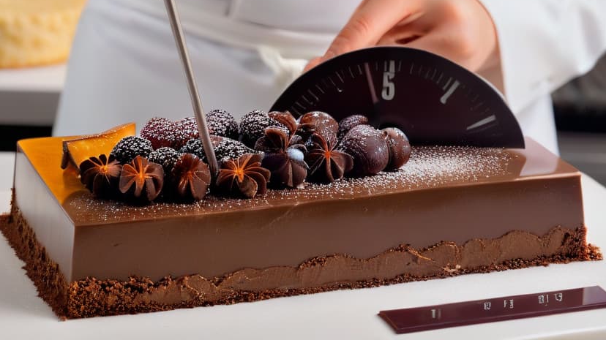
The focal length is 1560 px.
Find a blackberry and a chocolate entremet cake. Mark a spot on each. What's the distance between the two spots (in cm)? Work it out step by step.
Blackberry: at (256, 126), depth ≈ 89.0 cm
Chocolate entremet cake: at (293, 232), depth ≈ 85.7 cm
Offset in the image plane ≈ 6.0 cm
Depth offset = 89.0 - 85.7 = 3.3 cm
Total distance = √(offset in the image plane² + depth offset²) = √(6.0² + 3.3²) = 6.8 cm
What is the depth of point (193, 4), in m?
1.121
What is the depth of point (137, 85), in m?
1.157
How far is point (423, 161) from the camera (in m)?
0.917
